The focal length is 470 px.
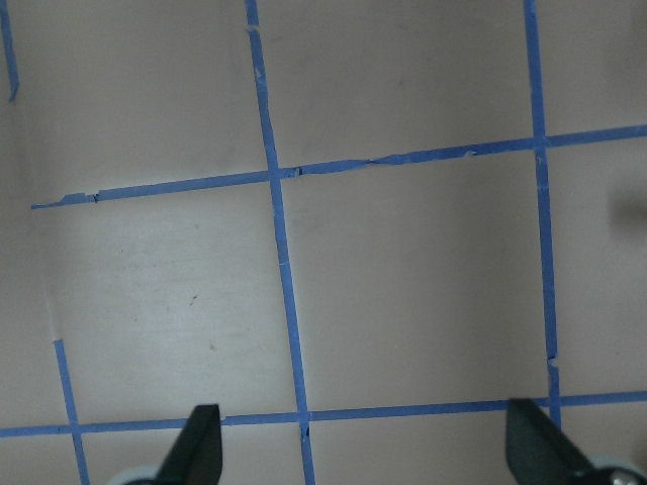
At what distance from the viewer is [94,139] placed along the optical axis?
1.493 ft

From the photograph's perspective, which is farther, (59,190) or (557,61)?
(59,190)

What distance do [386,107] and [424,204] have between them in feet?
0.307

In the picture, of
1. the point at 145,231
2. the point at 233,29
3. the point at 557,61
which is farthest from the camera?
the point at 145,231

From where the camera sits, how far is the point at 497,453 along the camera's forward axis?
1.484ft

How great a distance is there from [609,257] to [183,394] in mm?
426

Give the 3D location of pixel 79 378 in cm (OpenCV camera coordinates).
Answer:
(-25.7, 14.2, 49.0)

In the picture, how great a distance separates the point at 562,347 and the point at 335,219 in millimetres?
240

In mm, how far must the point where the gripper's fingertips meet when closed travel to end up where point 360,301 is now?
288

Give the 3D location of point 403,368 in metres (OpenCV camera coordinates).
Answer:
(0.075, 0.121, 0.451)

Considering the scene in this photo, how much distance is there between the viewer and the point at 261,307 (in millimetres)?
459

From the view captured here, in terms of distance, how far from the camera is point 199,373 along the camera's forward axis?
1.557 ft

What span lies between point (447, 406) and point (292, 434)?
0.156 metres

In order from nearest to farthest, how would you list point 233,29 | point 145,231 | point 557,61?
point 557,61 → point 233,29 → point 145,231

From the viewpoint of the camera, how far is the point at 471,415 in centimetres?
45.0

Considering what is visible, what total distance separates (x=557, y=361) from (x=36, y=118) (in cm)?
54.9

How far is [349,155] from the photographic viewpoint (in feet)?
1.414

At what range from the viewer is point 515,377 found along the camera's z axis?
44.1 centimetres

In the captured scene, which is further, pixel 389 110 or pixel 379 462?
pixel 379 462

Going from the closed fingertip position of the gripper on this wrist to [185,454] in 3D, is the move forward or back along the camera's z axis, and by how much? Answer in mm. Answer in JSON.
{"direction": "back", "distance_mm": 44}

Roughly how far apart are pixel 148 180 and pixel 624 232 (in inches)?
17.31

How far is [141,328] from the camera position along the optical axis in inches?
18.71

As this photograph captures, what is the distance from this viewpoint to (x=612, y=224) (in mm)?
413

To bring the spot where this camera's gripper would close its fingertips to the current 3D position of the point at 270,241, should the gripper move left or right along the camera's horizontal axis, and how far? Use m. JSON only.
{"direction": "left", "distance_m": 0.064}

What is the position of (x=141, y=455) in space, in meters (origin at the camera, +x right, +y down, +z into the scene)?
(-0.194, 0.224, 0.494)

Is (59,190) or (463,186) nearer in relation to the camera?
(463,186)

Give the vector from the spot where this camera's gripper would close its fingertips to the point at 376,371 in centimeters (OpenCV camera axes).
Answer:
(3.8, 6.7, 29.4)
